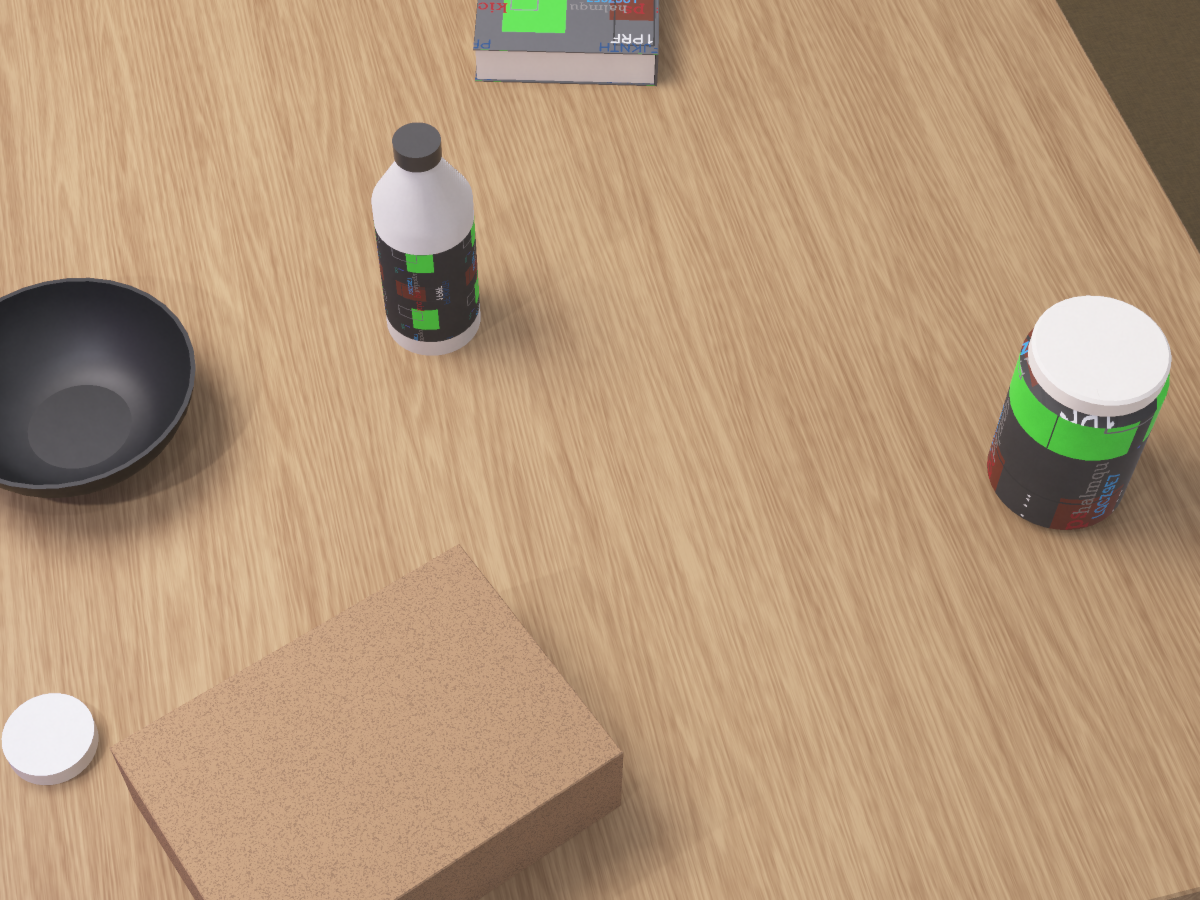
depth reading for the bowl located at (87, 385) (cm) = 127.9
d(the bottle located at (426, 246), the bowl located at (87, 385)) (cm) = 25.8
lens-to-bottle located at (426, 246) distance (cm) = 120.9
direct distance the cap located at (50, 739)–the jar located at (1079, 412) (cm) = 63.4
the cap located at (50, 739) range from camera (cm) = 112.2
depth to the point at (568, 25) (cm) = 143.9
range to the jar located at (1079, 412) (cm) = 112.9
